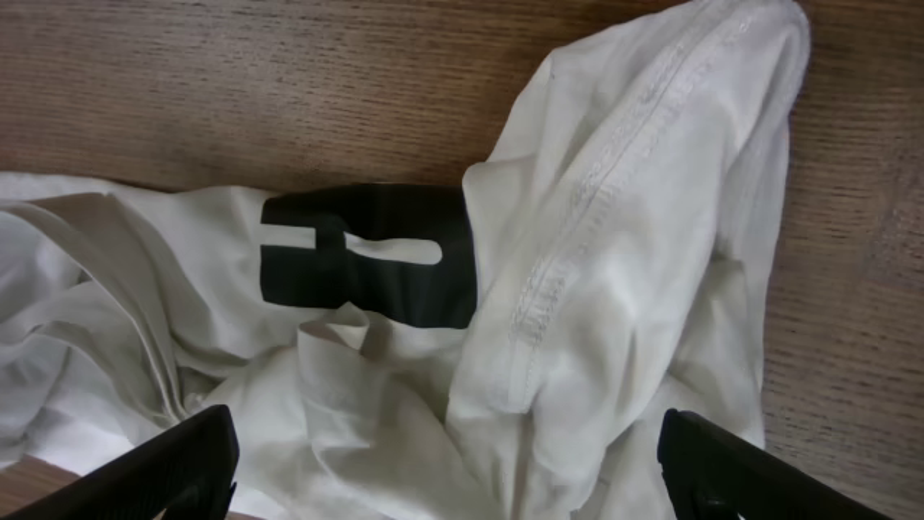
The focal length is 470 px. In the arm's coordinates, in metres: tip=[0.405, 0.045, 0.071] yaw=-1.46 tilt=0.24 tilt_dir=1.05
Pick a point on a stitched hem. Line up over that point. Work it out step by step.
Stitched hem: at (607, 188)
Spot straight below the gripper: (483, 349)
Gap right in the picture ~ 0.029 m
Gap up in the picture ~ 0.044 m
Picture right, in the arm's axes = (cos(yaw), sin(yaw)) = (cos(-1.46), sin(-1.46)) = (0.111, -0.994)
Picture up, in the arm's axes = (-sin(yaw), cos(yaw)) = (0.994, 0.111)
Move = gap right * picture right + gap up * picture up = 0.029 * (0.111, -0.994) + 0.044 * (0.994, 0.111) = (0.047, -0.024) m
Goal = tip + move = (0.405, 0.045) + (0.047, -0.024) = (0.452, 0.021) m
Distance to move = sqrt(0.047**2 + (-0.024)**2) = 0.053 m
Lined up before moving (within 0.02 m)? 0.053 >= 0.02, so no
